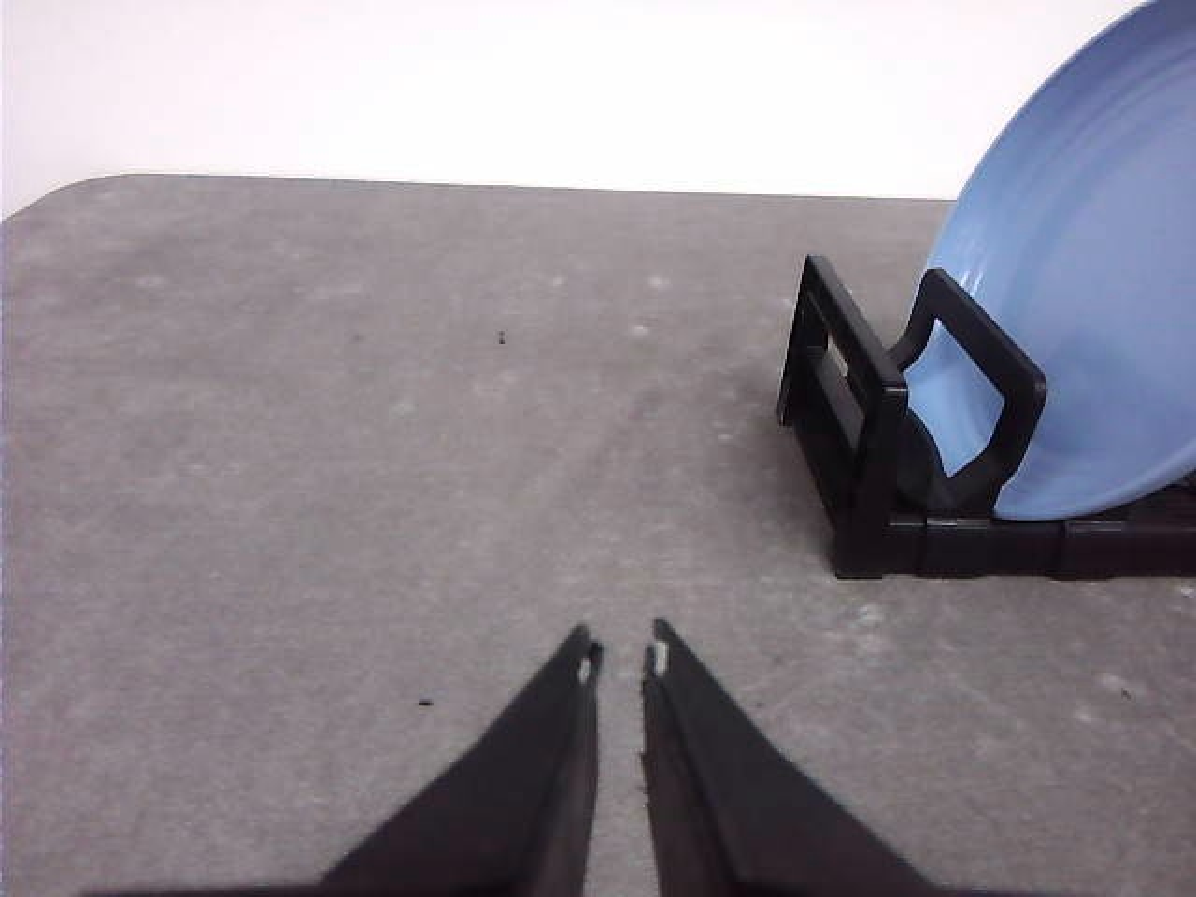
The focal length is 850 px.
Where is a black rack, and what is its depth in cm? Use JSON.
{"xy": [903, 518], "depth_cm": 30.9}
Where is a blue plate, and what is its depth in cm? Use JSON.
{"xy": [1069, 232], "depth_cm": 35.9}
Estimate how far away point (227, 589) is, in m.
0.29
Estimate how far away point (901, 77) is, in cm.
66.8
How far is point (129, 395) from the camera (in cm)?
40.0
